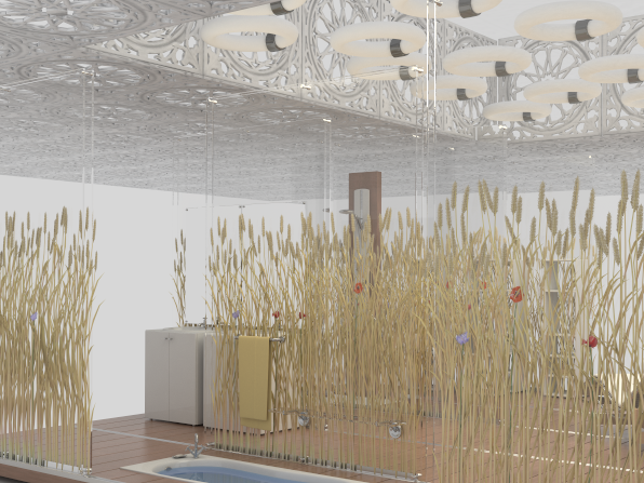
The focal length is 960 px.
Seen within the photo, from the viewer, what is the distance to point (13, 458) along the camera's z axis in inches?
252

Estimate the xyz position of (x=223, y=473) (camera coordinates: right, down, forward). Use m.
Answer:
(-0.66, 1.56, 6.35)

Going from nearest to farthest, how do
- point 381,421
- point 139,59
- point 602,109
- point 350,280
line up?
1. point 602,109
2. point 381,421
3. point 350,280
4. point 139,59

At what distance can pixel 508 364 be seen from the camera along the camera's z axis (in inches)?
168

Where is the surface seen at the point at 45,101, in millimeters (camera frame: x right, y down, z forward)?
(-1832, -932, 6290)

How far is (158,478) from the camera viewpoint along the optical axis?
236 inches

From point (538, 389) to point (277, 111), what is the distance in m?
3.22

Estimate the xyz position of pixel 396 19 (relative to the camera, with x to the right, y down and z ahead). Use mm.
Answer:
(720, -2175, 9565)

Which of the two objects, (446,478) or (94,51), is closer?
(446,478)

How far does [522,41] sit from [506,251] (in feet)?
3.02

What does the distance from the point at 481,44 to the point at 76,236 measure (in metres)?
2.96

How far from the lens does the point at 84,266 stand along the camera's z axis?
6.12m

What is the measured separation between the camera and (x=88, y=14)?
5.51 metres

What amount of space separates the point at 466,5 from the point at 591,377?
5.75ft

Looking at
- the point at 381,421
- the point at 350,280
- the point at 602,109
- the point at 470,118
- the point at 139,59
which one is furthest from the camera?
the point at 139,59

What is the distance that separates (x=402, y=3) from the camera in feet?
20.1

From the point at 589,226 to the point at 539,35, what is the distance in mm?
864

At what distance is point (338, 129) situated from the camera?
6405mm

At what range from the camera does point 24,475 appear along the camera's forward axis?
6357 mm

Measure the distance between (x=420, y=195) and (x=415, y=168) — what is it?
7.0 inches

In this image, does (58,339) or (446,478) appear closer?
(446,478)

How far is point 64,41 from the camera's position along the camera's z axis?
614cm
